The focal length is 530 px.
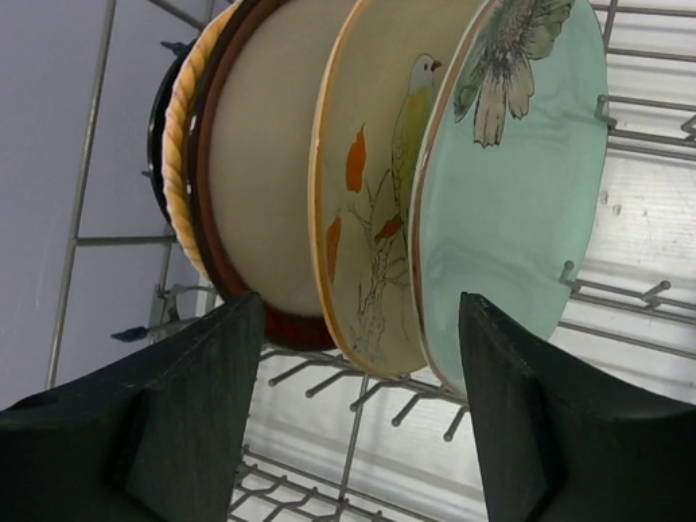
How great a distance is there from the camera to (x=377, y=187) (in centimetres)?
23.8

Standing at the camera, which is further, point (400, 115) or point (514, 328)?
point (400, 115)

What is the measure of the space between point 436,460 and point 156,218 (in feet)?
0.943

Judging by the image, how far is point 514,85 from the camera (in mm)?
228

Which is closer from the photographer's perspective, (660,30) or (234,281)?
(234,281)

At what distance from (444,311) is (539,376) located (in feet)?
0.389

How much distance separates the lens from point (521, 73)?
0.230 metres

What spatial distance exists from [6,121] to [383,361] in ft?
0.845

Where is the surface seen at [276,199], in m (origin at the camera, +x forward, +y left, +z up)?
(0.235, 0.031, 0.027)

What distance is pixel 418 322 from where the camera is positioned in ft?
0.625

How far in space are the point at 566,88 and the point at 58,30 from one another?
0.303 m

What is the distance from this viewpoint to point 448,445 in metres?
0.376

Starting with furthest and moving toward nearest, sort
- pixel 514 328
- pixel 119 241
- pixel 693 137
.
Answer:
pixel 119 241 > pixel 693 137 > pixel 514 328

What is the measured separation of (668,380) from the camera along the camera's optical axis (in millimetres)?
321

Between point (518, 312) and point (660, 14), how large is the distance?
216 millimetres

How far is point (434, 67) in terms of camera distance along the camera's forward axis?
0.807 ft

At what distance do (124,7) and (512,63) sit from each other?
0.283 metres

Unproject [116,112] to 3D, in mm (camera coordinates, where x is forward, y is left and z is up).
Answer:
(379, 164, 106)

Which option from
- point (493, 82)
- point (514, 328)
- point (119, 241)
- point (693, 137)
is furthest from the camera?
point (119, 241)

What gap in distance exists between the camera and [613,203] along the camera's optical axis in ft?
1.074

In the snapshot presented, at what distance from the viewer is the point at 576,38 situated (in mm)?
246

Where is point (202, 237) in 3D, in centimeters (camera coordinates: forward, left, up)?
(22.0, 6.0, 1.0)

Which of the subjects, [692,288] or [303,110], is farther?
[692,288]
